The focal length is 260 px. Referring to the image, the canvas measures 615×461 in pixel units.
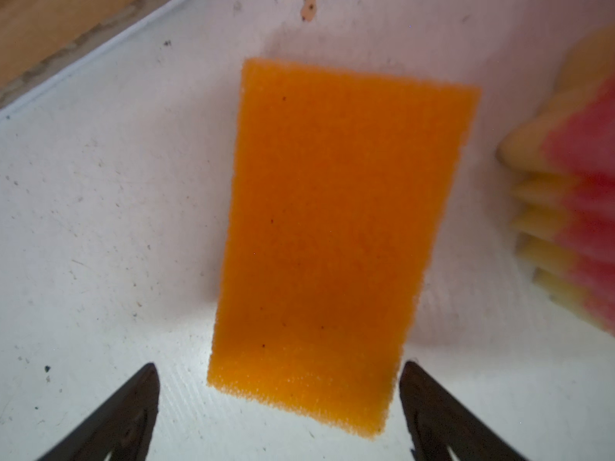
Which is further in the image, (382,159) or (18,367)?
(18,367)

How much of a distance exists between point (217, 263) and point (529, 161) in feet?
0.380

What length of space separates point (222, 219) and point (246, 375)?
60 millimetres

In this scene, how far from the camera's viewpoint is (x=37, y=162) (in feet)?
0.363

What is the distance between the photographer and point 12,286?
0.408 ft

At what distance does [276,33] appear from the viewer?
0.315 ft

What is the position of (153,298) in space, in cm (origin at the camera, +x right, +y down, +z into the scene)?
(-7.7, 3.2, 12.0)

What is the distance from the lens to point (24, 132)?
0.356ft

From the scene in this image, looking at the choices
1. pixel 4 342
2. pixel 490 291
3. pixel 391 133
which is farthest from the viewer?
pixel 4 342

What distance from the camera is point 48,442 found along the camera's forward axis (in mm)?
143

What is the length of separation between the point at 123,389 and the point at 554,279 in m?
0.141

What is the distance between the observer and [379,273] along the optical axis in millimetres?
91

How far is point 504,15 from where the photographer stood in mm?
92

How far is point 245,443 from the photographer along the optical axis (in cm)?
13.2

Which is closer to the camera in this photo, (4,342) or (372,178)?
(372,178)

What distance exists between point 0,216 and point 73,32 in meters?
0.101

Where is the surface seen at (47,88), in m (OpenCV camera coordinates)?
(-0.118, -0.060, 0.103)

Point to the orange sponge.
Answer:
(332, 239)
